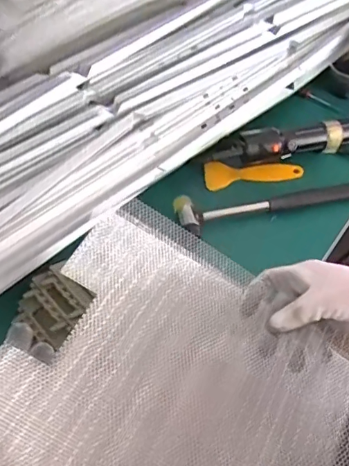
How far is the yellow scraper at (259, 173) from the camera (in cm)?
62.0
